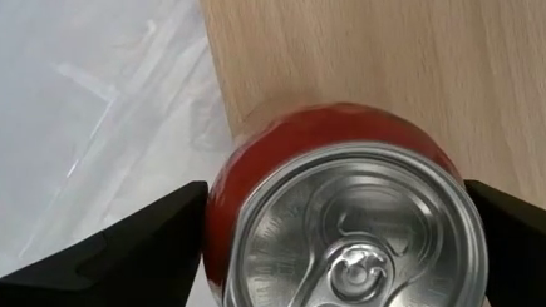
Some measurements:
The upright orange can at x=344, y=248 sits 80 mm from the camera.
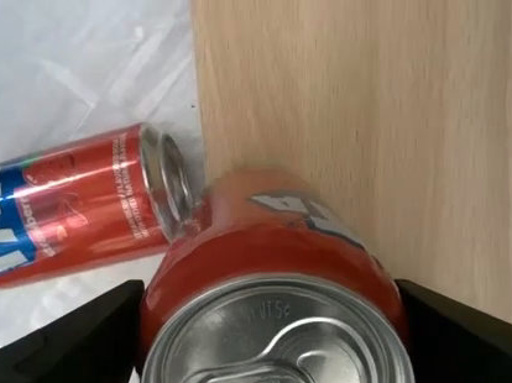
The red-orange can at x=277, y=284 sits 77 mm from the camera.
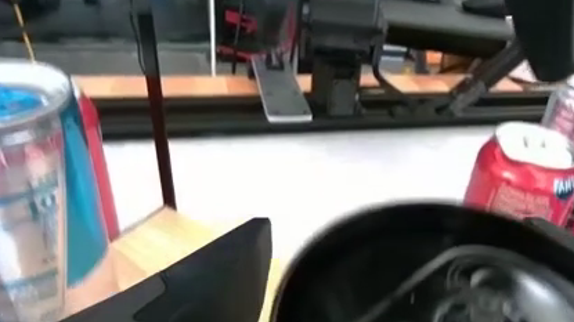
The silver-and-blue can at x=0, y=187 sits 133 mm from the camera.
